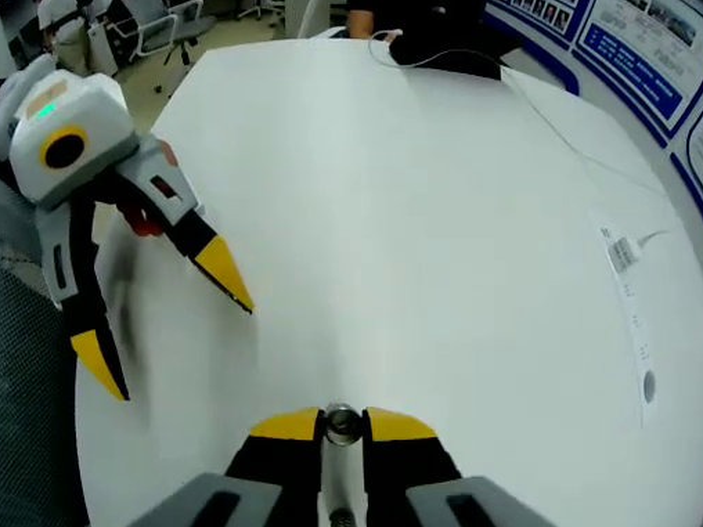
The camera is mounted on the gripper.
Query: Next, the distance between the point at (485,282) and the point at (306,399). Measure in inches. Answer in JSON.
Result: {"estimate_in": 6.5}
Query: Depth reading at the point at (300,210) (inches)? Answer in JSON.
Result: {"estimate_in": 9.5}
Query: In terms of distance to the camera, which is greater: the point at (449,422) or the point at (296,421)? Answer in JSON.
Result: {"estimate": "point at (449,422)"}
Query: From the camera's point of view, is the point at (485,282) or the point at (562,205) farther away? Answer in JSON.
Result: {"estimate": "point at (562,205)"}
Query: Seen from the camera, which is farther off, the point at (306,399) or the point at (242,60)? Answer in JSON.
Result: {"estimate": "point at (242,60)"}
